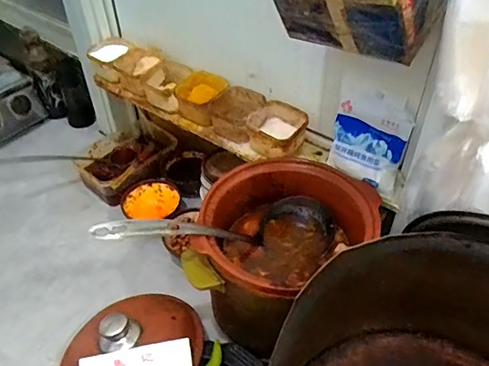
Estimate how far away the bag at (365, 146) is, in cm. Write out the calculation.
Opposite edges: (381, 88), (355, 177)
Real size ≈ 13.5 cm
Size in pixels = sqrt((381 - 355)^2 + (177 - 88)^2) = 93 px
Focal length ≈ 460 px
Distance = focal length * real size / size in pixels = 460 * 13.5 / 93 = 66.8 cm
